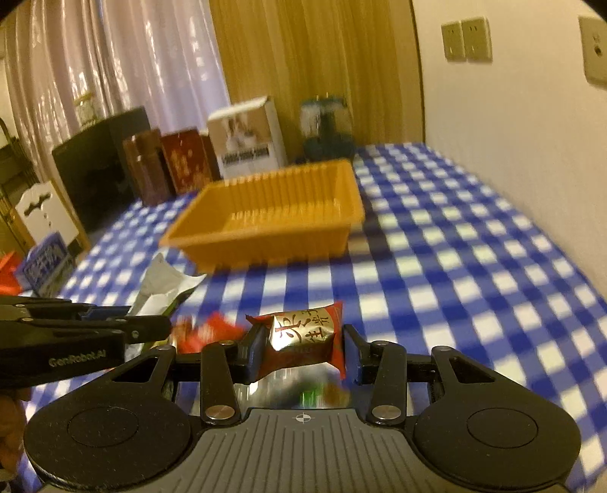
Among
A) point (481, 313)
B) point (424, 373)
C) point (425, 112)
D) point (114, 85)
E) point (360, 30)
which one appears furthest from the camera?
point (114, 85)

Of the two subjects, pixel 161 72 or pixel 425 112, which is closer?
pixel 425 112

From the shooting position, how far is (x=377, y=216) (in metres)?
0.429

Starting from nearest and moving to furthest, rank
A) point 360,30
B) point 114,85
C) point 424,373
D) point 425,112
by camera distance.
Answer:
point 424,373 < point 360,30 < point 425,112 < point 114,85

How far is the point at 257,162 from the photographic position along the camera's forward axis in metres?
0.588

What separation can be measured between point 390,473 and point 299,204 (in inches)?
18.96

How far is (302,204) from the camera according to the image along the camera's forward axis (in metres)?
0.498

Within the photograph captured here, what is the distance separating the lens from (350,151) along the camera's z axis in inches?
23.97

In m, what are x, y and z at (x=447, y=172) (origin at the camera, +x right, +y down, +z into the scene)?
(0.306, -0.191, 0.525)

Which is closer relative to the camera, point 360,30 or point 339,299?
point 339,299

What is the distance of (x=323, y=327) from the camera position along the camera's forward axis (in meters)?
0.134

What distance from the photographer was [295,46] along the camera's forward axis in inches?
21.41

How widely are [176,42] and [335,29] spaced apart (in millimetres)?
1132

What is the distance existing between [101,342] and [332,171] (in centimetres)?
43.9

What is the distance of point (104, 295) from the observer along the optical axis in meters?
0.383

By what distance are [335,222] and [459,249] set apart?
0.172 m

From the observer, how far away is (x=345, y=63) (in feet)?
1.882

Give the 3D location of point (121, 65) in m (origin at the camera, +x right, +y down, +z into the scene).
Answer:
(-1.044, -1.137, 1.075)

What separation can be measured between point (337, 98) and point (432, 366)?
612mm

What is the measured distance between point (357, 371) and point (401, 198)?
0.428 meters

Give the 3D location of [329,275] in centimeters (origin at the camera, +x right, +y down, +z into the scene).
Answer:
(3.1, 1.6, 33.9)

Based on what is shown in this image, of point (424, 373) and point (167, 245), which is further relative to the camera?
point (167, 245)

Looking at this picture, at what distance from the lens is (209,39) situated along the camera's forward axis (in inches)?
42.40
